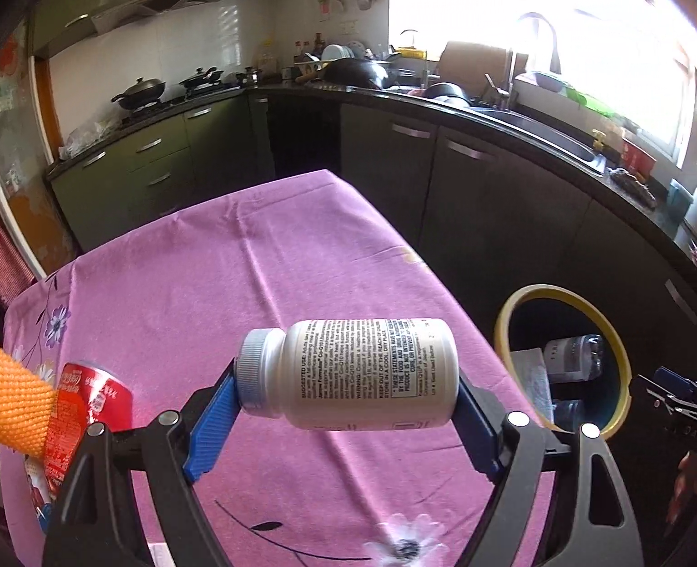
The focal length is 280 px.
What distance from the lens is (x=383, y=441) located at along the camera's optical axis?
16.2 cm

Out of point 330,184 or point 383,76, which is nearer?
point 330,184

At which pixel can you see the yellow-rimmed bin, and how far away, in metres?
(505,319), 0.286 metres

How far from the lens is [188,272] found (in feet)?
0.889

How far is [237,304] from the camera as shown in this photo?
0.241 m

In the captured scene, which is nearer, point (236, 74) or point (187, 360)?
point (187, 360)

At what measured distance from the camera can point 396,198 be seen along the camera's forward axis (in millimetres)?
849

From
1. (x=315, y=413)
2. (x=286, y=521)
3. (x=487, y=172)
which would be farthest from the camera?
(x=487, y=172)

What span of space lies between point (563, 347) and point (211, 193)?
70.25 inches

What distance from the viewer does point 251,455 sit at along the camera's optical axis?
0.151 meters

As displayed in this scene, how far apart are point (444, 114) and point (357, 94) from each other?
32.4 cm

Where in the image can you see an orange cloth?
(8, 396)

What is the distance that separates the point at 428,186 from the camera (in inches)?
28.36

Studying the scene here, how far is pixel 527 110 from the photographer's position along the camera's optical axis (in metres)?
0.738

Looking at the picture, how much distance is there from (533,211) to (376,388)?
1.992 feet

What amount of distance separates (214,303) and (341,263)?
13.0 centimetres

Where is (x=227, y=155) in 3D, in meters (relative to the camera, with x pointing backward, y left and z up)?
(-1.443, 0.719, 0.771)

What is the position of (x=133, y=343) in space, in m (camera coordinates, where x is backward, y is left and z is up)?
(-0.205, 0.205, -0.056)

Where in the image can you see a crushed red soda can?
(86, 400)

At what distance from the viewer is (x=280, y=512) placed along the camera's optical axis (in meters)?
0.125

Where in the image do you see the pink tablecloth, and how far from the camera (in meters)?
[218,282], 0.261 meters

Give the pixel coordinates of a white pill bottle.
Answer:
(350,374)
